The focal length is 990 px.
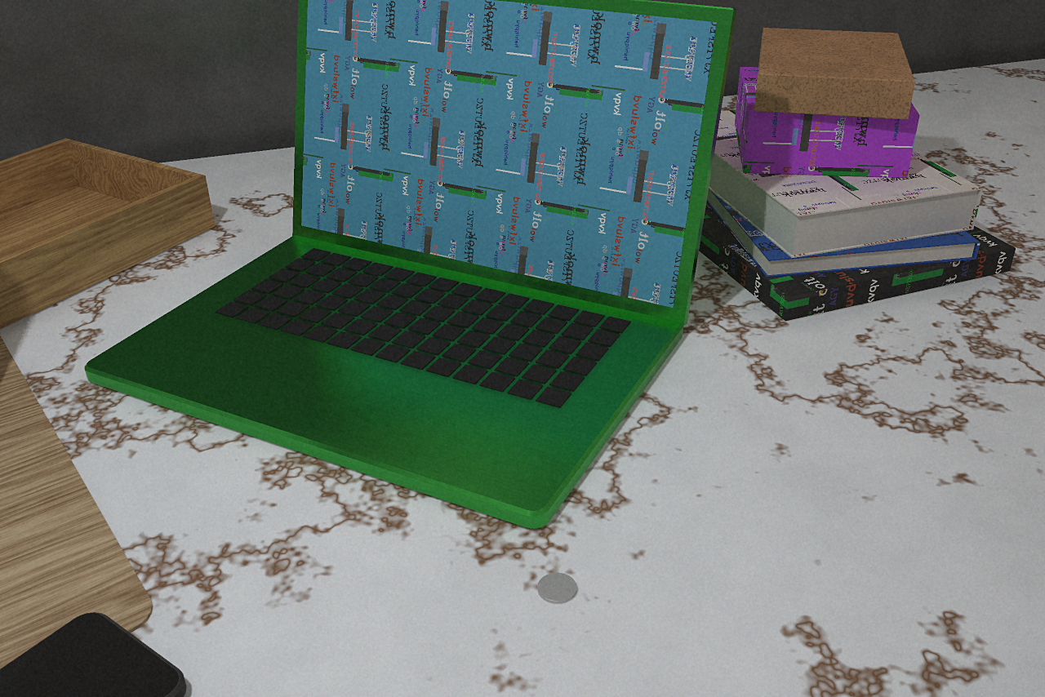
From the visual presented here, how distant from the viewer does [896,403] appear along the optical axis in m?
0.601

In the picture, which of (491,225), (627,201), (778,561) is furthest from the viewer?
(491,225)

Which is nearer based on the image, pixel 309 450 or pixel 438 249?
pixel 309 450

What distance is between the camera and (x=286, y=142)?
1.025 m

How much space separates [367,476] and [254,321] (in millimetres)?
180

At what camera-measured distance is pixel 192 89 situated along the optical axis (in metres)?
0.971

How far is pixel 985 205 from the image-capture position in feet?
2.789

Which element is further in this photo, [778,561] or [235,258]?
[235,258]

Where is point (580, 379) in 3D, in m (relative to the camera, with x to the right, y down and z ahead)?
(0.036, 0.019, 0.605)

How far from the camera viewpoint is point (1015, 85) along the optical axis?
113.5cm

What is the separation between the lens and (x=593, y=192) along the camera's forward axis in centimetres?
66.9

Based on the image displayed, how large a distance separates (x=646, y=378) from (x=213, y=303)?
0.309 m

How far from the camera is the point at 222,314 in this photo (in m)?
0.683

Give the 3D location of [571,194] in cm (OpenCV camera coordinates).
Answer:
(3.3, -10.5, 67.7)

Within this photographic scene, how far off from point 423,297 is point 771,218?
256 mm

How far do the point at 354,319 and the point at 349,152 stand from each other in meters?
0.149

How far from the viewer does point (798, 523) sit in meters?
0.511

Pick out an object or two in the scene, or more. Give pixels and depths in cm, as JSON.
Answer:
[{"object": "laptop", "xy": [463, 246], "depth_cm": 72.5}, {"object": "box", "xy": [833, 73], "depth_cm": 69.6}]
